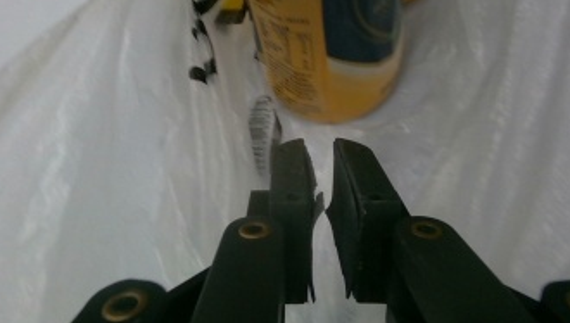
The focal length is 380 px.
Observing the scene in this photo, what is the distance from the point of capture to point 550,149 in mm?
146

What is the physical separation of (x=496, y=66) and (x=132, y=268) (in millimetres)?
181

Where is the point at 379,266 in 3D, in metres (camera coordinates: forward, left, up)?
(0.076, -0.019, -0.021)

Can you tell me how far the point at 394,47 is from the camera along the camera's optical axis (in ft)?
0.436

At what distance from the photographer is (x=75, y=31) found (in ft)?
0.688

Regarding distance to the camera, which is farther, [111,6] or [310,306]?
[111,6]

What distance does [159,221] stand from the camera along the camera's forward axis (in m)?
0.168

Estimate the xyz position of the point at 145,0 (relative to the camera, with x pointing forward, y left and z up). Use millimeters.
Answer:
(207, 78, 91)

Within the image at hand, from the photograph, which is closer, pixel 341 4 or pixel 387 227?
pixel 387 227

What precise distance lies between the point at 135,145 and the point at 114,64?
0.166 ft

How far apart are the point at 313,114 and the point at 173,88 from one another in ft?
0.250

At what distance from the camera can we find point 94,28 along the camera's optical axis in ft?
0.681

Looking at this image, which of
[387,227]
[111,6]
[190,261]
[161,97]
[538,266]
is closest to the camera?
[387,227]

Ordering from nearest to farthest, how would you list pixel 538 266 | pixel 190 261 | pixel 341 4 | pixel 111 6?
1. pixel 341 4
2. pixel 538 266
3. pixel 190 261
4. pixel 111 6

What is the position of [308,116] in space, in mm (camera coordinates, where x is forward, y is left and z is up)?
(155, -10, 19)

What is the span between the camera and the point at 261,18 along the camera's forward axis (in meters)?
0.110

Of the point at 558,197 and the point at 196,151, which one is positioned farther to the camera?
the point at 196,151

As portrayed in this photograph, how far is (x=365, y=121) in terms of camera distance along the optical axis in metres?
0.164

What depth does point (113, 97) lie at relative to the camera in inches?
7.55

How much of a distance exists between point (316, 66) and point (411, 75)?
0.063m

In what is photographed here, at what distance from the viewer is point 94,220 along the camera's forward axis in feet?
0.571

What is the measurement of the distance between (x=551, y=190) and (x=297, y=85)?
0.343 feet

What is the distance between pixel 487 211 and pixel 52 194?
0.639 ft
